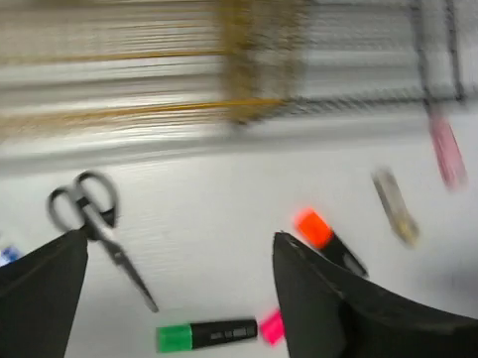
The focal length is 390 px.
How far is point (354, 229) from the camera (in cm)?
44.8
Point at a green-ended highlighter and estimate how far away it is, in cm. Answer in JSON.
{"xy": [186, 336], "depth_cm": 38.7}
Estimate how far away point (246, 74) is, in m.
0.416
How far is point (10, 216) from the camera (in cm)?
36.7
